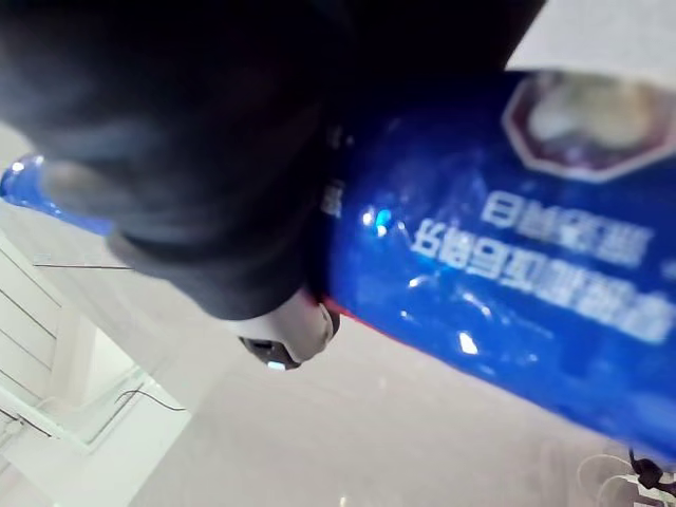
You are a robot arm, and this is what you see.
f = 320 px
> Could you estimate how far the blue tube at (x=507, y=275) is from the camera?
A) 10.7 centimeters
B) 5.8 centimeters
B)
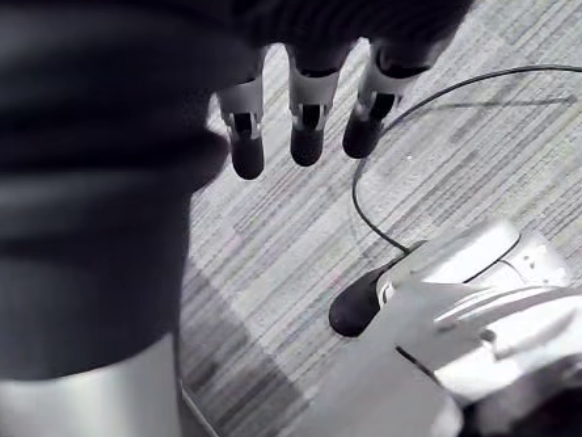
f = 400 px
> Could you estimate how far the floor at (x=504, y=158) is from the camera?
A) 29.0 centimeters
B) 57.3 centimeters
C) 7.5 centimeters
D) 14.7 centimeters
B)
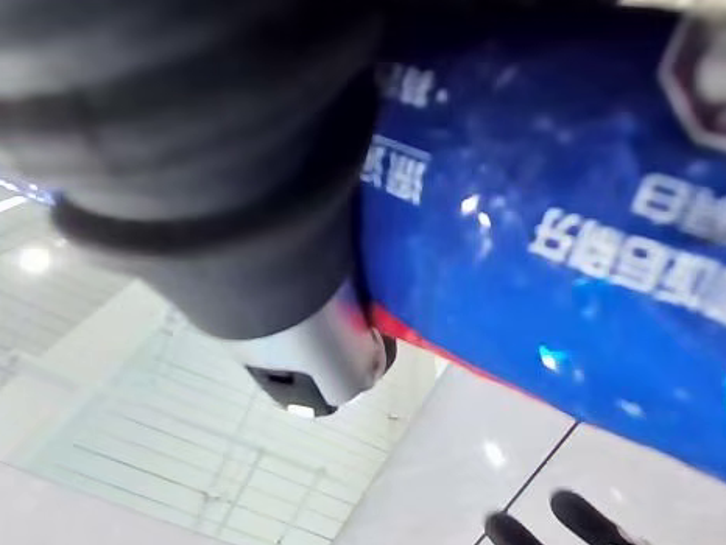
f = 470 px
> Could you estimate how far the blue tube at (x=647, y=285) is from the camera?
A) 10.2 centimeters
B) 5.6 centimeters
B)
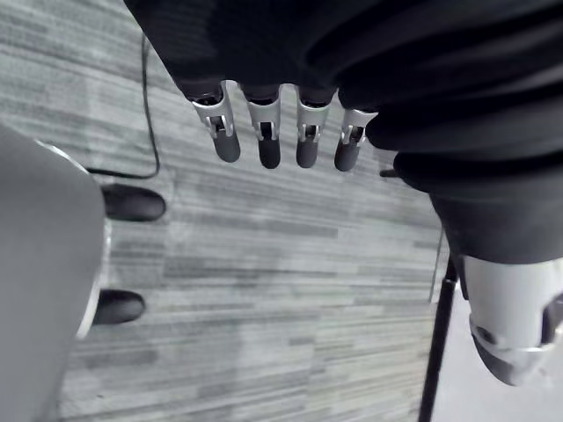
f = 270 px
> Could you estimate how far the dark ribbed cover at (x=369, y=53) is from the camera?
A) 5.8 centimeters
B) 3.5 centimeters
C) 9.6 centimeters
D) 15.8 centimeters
A)
